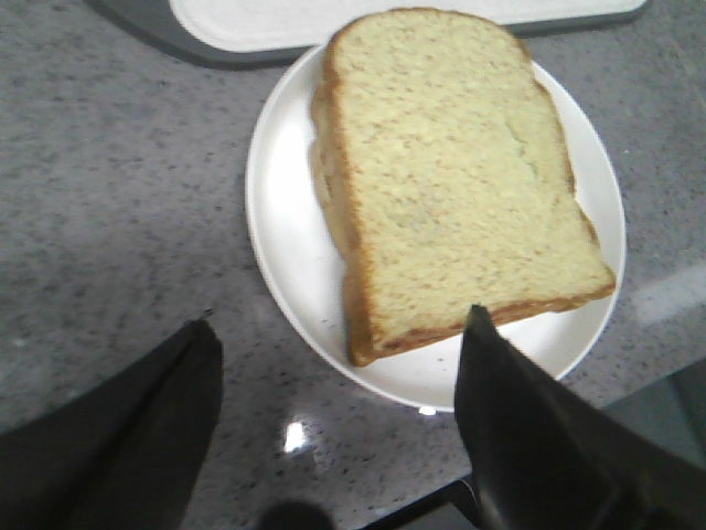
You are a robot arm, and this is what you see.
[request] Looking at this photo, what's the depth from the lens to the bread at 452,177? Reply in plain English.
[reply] From the lens, the bread at 452,177 is about 22.2 centimeters away.
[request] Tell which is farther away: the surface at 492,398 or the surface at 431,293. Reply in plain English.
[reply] Comparing the surface at 431,293 and the surface at 492,398, the more distant object is the surface at 431,293.
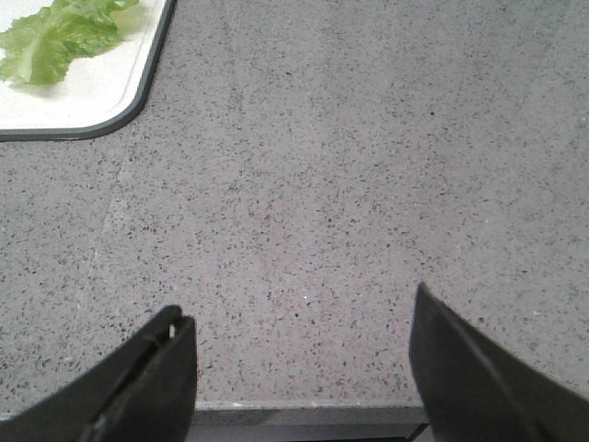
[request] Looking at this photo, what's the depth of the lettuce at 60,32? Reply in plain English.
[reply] From the lens, the lettuce at 60,32 is about 40.6 centimeters away.
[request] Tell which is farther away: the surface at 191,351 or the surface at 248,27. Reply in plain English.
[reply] Comparing the surface at 248,27 and the surface at 191,351, the more distant object is the surface at 248,27.
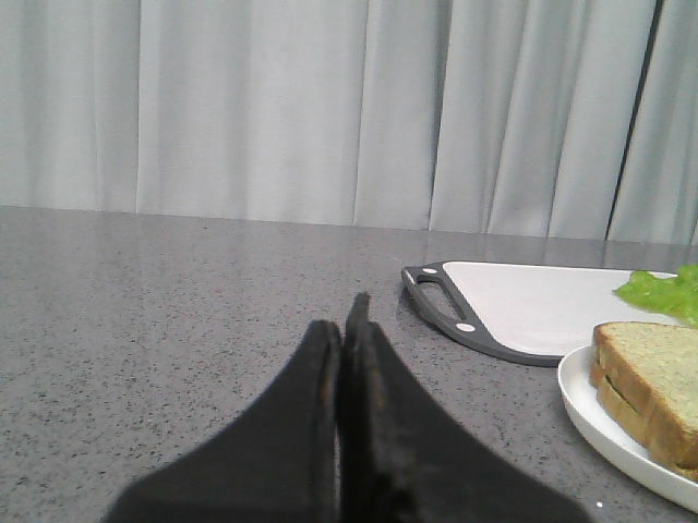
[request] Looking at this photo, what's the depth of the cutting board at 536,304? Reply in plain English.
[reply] From the lens, the cutting board at 536,304 is about 51.0 centimeters away.
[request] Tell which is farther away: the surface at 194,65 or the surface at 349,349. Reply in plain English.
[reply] Comparing the surface at 349,349 and the surface at 194,65, the more distant object is the surface at 194,65.
